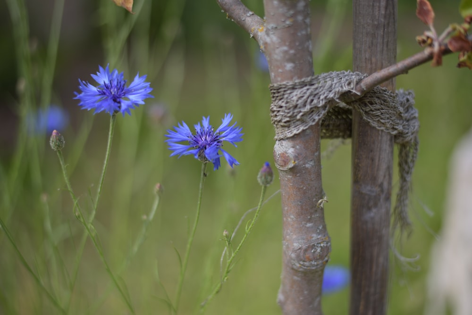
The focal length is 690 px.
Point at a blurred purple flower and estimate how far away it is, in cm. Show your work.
Position in the image: (47, 120)
Endpoints: (28, 125), (68, 115)
Span in the image = sqrt((68 - 28)^2 + (125 - 115)^2) = 41 px
Actual span: about 4.2 cm
Distance = focal length * actual span / span in the image = 690 * 4.2 / 41 = 70.7 cm
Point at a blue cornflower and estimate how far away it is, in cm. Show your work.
Position in the image: (113, 92)
Endpoints: (75, 93), (151, 89)
Span in the image = sqrt((151 - 75)^2 + (93 - 89)^2) = 76 px
Actual span: about 4.3 cm
Distance = focal length * actual span / span in the image = 690 * 4.3 / 76 = 39.0 cm
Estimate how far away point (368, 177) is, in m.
0.413
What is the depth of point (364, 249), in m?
0.434
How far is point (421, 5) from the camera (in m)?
0.336
